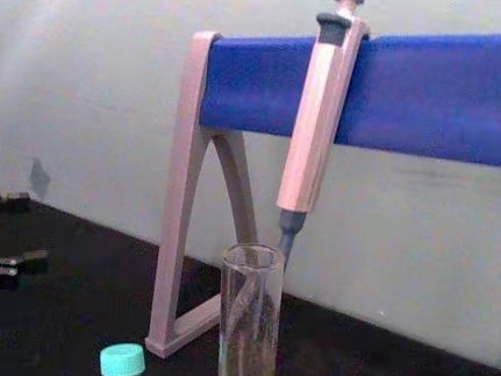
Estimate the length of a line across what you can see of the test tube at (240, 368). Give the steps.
Physical span: about 1.5 cm
Opposite edges: (219, 368), (274, 370)
Apparent span = sqrt((274 - 219)^2 + (370 - 368)^2) = 55 px
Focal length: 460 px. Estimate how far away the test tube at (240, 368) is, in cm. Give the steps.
Distance = focal length * physical span / apparent span = 460 * 1.5 / 55 = 12.5 cm
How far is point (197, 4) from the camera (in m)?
0.49
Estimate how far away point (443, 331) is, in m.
0.43
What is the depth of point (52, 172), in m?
0.78
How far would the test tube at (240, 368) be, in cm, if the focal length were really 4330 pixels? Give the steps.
Distance = focal length * physical span / apparent span = 4330 * 1.5 / 55 = 118.1 cm
